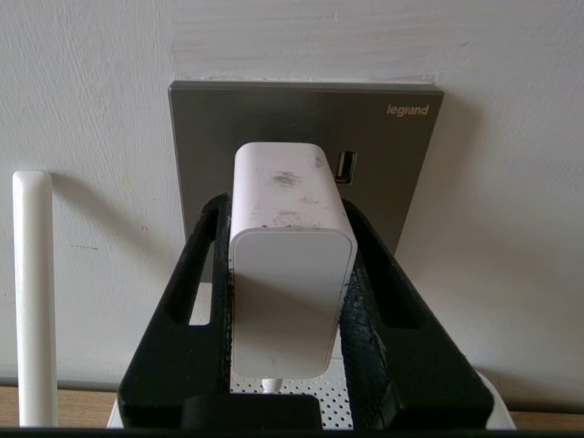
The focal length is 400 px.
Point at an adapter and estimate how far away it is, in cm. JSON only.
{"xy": [289, 243], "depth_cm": 9.4}
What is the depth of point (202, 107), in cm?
13.1
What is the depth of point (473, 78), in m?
0.126
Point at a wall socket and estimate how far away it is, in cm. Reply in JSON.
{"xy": [380, 140], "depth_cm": 13.4}
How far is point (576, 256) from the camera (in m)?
0.167
